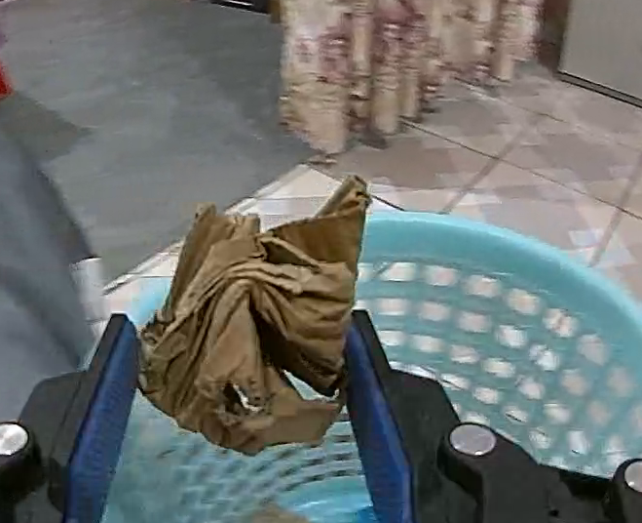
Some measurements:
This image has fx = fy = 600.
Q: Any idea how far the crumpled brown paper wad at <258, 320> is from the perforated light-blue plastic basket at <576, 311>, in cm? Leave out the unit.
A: 22.0
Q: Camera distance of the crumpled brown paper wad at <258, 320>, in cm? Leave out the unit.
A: 10.8
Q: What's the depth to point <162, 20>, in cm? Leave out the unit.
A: 200.7
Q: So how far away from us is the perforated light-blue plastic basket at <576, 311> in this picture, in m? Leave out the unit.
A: 0.279
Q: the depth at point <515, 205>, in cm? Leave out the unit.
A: 117.3
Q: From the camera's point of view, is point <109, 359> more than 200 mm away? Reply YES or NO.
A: NO
